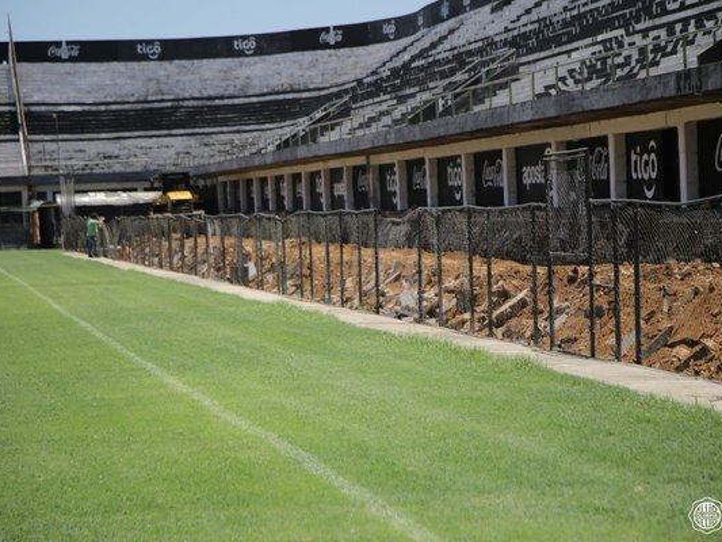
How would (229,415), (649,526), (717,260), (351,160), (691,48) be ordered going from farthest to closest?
(351,160), (691,48), (717,260), (229,415), (649,526)

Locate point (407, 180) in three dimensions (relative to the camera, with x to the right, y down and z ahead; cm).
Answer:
(177, -346, 4934)

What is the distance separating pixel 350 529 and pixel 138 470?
2458mm

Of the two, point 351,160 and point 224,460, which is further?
point 351,160

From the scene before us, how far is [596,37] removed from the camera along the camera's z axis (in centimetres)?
4066

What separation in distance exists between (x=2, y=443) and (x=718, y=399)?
255 inches

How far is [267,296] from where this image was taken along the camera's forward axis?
96.5 feet

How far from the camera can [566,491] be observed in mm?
8253

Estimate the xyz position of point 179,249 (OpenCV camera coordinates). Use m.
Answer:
(-6.47, -0.75, 45.77)

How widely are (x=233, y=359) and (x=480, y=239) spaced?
14.2 metres

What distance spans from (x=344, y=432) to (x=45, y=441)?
253cm

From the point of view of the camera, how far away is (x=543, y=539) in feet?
23.4

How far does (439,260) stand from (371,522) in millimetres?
12950

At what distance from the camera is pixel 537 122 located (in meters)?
32.7

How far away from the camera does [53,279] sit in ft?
124

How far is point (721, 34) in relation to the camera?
28.4 metres

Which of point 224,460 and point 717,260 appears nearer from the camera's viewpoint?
point 224,460

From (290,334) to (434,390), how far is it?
6934 millimetres

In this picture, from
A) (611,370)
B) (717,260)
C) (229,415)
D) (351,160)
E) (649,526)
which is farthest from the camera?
(351,160)

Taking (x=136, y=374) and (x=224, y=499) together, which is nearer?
(x=224, y=499)

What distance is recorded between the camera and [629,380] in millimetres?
13474

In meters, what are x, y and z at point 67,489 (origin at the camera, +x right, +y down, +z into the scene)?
(-2.02, 1.50, 8.84)

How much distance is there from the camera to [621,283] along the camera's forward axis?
58.6ft
